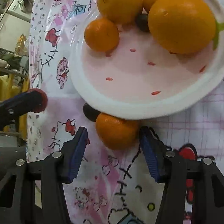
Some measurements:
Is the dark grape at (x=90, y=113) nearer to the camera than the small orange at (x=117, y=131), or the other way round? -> the small orange
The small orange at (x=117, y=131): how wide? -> around 0.039 m
